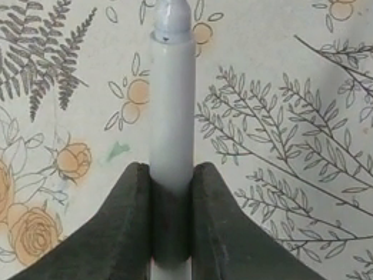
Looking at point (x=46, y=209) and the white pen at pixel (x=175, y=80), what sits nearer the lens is the white pen at pixel (x=175, y=80).
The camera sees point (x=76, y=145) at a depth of 28 cm.
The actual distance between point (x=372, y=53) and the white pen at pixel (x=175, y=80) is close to 13 cm.
